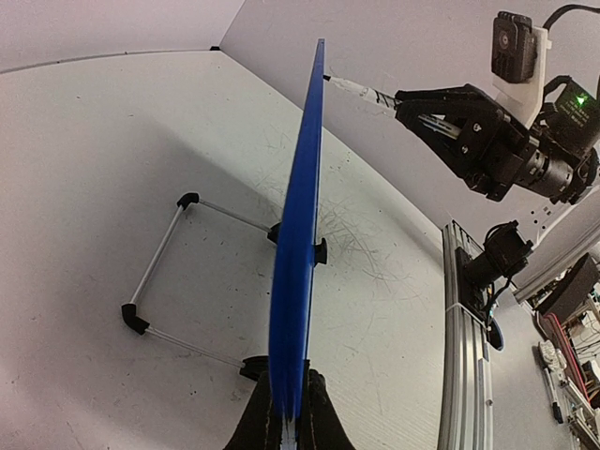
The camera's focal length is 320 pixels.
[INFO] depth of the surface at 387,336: 0.357 meters
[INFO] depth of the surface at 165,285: 0.250 meters
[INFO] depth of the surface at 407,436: 0.265 meters
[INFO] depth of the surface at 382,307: 0.389 meters
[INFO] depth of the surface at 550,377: 0.538 meters
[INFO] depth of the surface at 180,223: 0.304 meters
